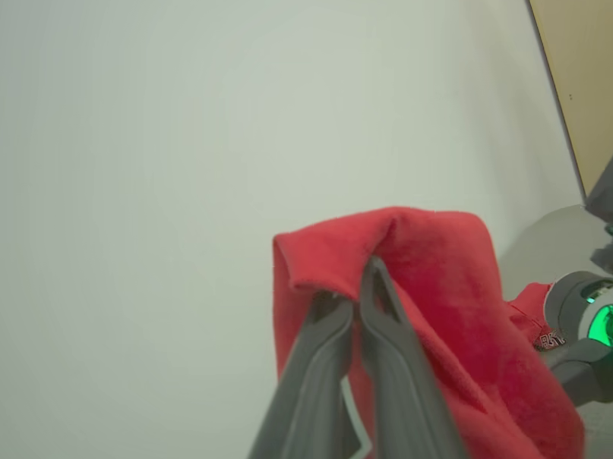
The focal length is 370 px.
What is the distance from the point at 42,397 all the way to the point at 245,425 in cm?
25.3

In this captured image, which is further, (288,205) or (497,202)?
(497,202)

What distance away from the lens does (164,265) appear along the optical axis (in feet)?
1.742

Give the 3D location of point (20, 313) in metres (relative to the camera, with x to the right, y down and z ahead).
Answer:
(-0.310, 0.092, 0.442)

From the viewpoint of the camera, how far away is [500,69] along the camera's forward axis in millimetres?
1179

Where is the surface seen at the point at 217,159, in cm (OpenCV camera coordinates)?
(-13.5, -10.7, 58.9)

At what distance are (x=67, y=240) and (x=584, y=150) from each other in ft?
5.408

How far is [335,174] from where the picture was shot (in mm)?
712

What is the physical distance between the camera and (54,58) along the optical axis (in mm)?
486

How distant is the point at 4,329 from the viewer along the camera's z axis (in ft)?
1.418

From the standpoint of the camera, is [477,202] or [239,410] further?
[477,202]

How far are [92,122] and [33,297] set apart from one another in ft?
0.723

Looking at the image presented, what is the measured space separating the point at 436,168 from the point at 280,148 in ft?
1.441

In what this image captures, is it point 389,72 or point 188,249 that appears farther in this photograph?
point 389,72

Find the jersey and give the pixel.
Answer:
[453,278]

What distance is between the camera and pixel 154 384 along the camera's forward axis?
0.506m

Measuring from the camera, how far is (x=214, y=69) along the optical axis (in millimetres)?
605

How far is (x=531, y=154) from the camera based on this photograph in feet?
4.019
